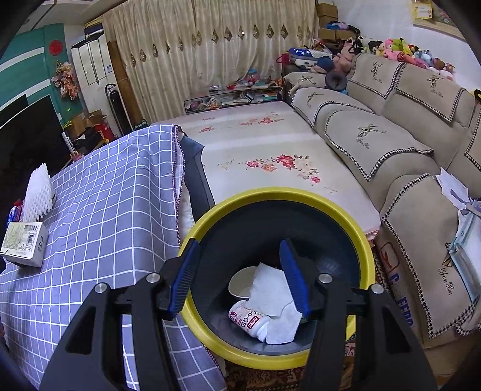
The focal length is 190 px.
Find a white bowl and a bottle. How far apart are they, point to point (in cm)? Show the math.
White bowl: pixel (240, 284), depth: about 31.7 cm
Bottle: pixel (249, 320), depth: about 24.4 cm
Difference in the image plane: about 3.5 cm
Depth difference = 31.7 - 24.4 = 7.3 cm
Total distance = sqrt(difference in the image plane^2 + depth difference^2) = sqrt(3.5^2 + 7.3^2) = 8.1 cm
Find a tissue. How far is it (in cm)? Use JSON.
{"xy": [274, 295], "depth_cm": 28.0}
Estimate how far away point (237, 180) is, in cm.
103.0
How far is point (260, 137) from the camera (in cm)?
138.2
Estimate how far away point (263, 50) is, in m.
1.915
